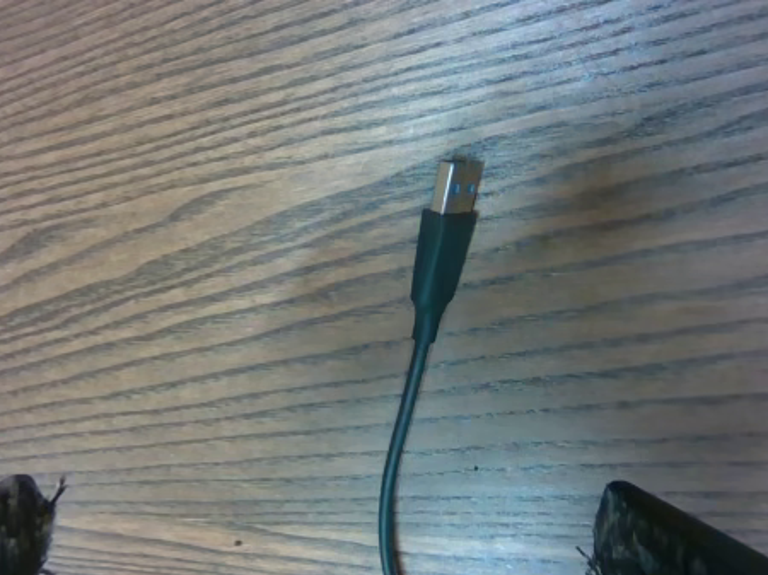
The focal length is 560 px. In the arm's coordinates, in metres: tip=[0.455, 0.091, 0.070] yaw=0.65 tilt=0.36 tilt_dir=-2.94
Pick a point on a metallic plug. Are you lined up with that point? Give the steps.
Metallic plug: pixel (458, 180)
Where the gripper would land: (411, 358)
Gap right in the image ≈ 0.010 m
Gap up in the image ≈ 0.051 m
Image right, in the arm's axes = (cos(yaw), sin(yaw)) = (cos(0.65), sin(0.65)) = (0.796, 0.605)
Image up, in the arm's axes = (-sin(yaw), cos(yaw)) = (-0.605, 0.796)
Move = gap right × image right + gap up × image up = 0.010 × (0.796, 0.605) + 0.051 × (-0.605, 0.796) = (-0.023, 0.047) m
Goal = tip + move = (0.455, 0.091) + (-0.023, 0.047) = (0.432, 0.138) m
Distance to move = √((-0.023)² + 0.047²) = 0.052 m
Lined up (within 0.02 m)? 0.052 ≥ 0.02, so no
